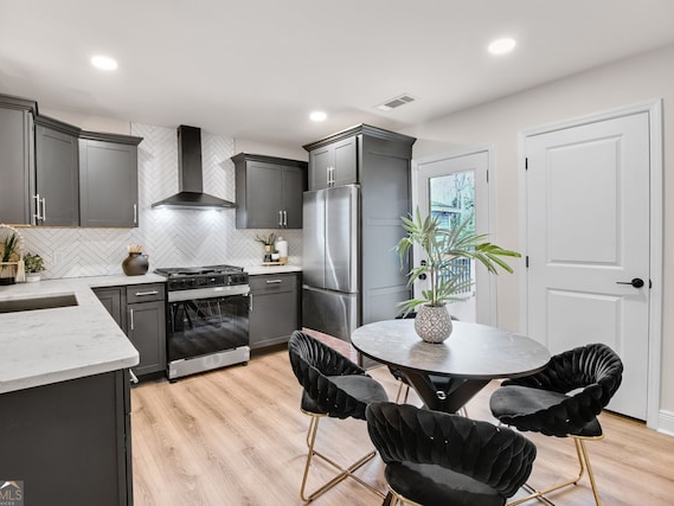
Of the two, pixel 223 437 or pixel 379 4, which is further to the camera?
pixel 223 437

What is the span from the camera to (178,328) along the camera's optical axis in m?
3.43

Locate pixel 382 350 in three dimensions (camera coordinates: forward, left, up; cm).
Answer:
(180, -22, -47)

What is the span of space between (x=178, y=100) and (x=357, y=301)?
2.49m

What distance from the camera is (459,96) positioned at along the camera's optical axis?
10.6 feet

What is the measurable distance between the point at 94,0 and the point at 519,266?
3.42m

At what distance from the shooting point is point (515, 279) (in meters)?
3.22

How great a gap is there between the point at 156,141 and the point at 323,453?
3.55 meters

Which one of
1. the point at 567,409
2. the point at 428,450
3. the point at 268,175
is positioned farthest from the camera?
the point at 268,175

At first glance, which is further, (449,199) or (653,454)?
(449,199)

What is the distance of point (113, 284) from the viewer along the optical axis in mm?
3122

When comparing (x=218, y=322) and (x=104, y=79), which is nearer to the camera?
(x=104, y=79)

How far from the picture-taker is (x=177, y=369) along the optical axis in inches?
134

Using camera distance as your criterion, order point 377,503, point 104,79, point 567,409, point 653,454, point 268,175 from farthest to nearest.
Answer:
1. point 268,175
2. point 104,79
3. point 653,454
4. point 377,503
5. point 567,409

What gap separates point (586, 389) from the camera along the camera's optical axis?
1.54 meters

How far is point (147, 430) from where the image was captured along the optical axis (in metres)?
2.51

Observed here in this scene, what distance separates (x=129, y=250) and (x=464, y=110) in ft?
11.6

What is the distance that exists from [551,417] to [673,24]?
2.39 metres

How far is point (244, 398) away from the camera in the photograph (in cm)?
305

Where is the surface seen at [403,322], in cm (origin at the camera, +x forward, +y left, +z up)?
(234, -42, -44)

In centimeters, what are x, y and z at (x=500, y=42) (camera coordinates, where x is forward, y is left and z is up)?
(236, -103, 134)

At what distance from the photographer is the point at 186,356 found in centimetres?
347

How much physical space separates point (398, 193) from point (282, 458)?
9.05 feet
